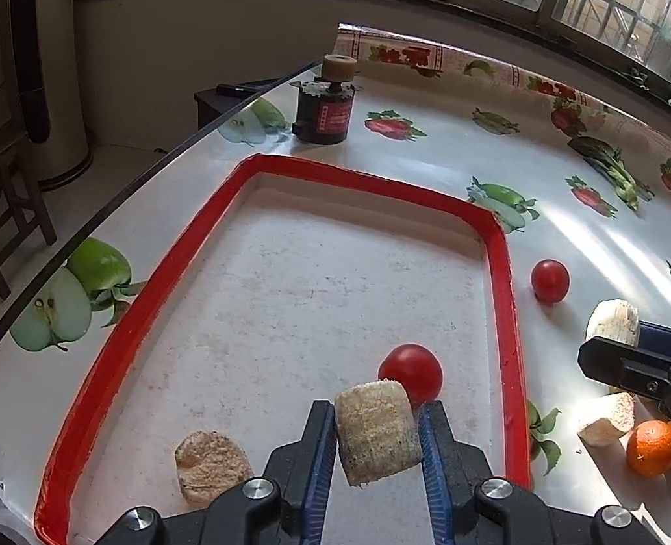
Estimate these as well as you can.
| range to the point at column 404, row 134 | 0.454 metres |
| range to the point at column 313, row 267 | 0.268 metres |
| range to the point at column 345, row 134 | 0.420 metres |
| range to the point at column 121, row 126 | 1.745 metres |
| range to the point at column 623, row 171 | 0.472 metres |
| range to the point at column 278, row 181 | 0.325 metres |
